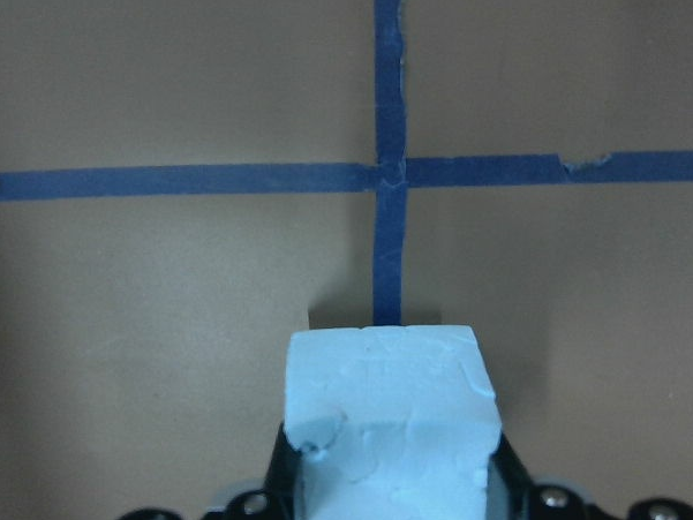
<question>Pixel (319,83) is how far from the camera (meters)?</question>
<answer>~0.169 meters.</answer>
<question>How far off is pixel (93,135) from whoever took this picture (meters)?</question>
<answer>~0.179 meters.</answer>
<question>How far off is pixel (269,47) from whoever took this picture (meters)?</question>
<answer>~0.167 meters.</answer>
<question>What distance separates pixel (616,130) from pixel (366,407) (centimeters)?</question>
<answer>~11.7 centimeters.</answer>
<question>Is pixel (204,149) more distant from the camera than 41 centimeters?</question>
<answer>Nope.</answer>
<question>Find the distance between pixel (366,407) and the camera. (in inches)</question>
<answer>~5.0 inches.</answer>
